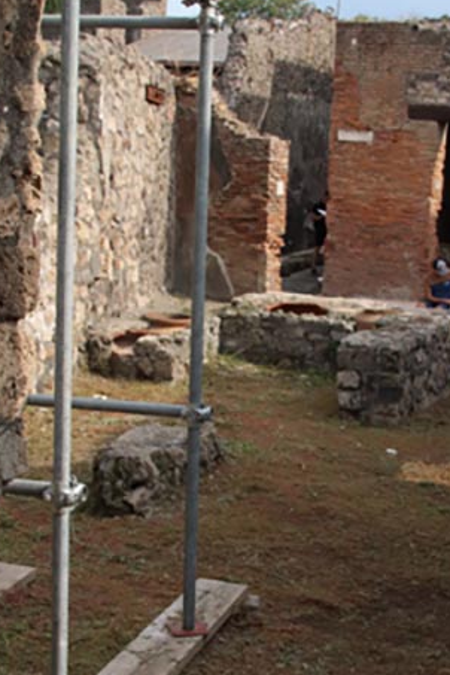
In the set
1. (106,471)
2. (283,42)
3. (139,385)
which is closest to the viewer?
(106,471)

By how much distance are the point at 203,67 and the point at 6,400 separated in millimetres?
2704

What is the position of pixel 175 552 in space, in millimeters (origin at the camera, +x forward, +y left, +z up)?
(6678, 265, -1140)

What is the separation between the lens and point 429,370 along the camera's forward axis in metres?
11.7

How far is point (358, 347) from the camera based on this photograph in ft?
35.2

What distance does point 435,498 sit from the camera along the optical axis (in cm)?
819

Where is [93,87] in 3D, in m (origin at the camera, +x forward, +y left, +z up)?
(11.67, 1.19, 2.26)

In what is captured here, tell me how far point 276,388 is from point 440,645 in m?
6.34

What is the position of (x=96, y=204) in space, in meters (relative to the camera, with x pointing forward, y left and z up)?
(11.90, 1.19, 1.22)

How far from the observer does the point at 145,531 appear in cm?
702

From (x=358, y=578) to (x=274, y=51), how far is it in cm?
1888

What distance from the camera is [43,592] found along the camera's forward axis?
5.91 m

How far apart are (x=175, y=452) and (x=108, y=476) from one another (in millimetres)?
499

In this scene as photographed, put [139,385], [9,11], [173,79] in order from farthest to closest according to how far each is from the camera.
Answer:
[173,79]
[139,385]
[9,11]

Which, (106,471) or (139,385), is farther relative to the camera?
(139,385)

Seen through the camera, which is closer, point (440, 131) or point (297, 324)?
point (297, 324)

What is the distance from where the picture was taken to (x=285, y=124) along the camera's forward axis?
24.6 meters

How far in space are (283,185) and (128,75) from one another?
14.3 ft

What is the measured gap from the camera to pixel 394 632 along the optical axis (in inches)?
224

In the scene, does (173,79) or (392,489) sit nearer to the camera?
(392,489)

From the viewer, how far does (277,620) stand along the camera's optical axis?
228 inches

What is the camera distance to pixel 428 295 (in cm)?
1792

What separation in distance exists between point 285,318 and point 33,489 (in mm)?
9078
